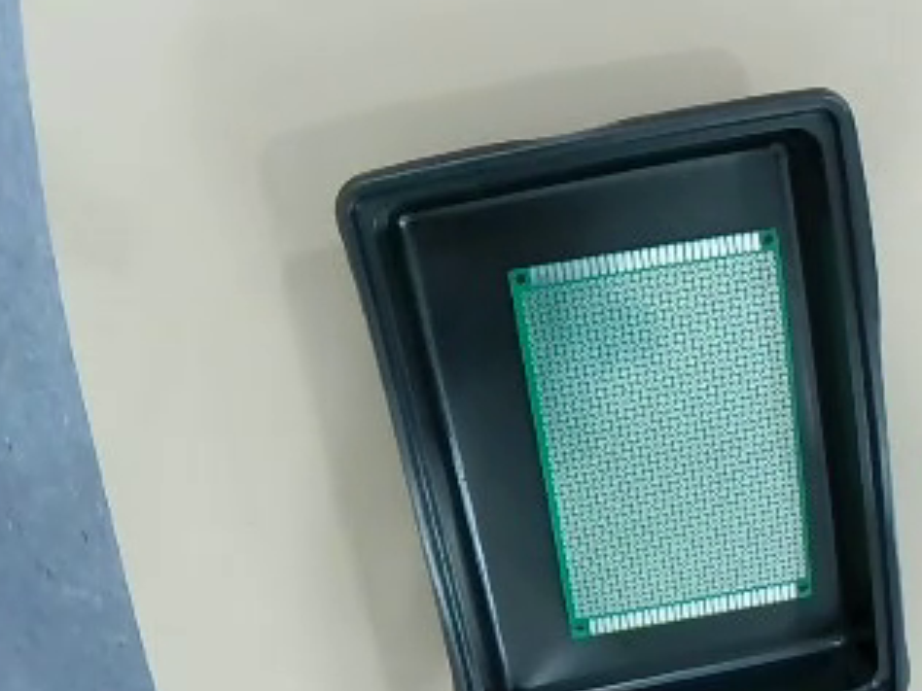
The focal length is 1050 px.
Question: To get the green board at (652, 348) more centred, should the arm rotate the camera a bit right?
Answer: Yes

Question: Moving the green board at (652, 348) away from the photo's centre by pulling: which side is the puller on, left or right?
Answer: Right

